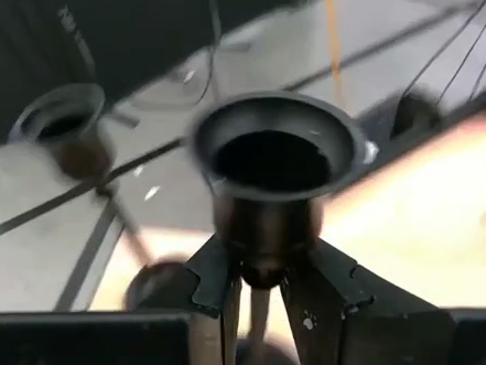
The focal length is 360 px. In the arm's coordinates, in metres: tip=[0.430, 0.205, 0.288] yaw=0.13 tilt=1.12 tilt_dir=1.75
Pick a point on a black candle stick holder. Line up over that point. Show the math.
Black candle stick holder: pixel (273, 161)
Spot straight below the gripper: (253, 232)
Offset right in the image ~ 0.006 m
Offset up in the image ~ 0.003 m
Image right, in the arm's axes = (cos(yaw), sin(yaw)) = (cos(0.13), sin(0.13)) = (0.992, 0.130)
Image up, in the arm's axes = (-sin(yaw), cos(yaw)) = (-0.130, 0.992)
Move = offset right * image right + offset up * image up = 0.006 * (0.992, 0.130) + 0.003 * (-0.130, 0.992) = (0.006, 0.004) m
Target = tip + move = (0.430, 0.205) + (0.006, 0.004) = (0.436, 0.209) m
Distance to move = sqrt(0.006**2 + 0.004**2) = 0.007 m
Lined up already (within 0.02 m)? 0.007 < 0.02, so yes
